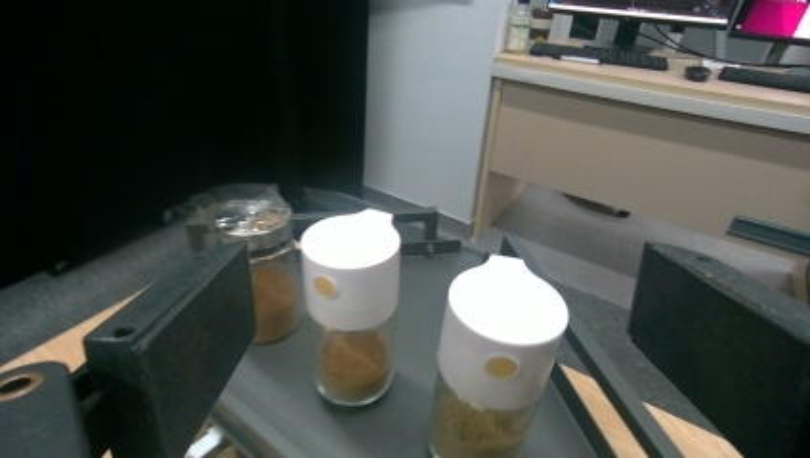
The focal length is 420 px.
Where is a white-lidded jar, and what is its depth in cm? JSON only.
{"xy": [505, 325], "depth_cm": 19.3}
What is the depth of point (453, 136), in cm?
181.3
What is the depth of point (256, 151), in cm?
188.6
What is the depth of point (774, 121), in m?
1.123
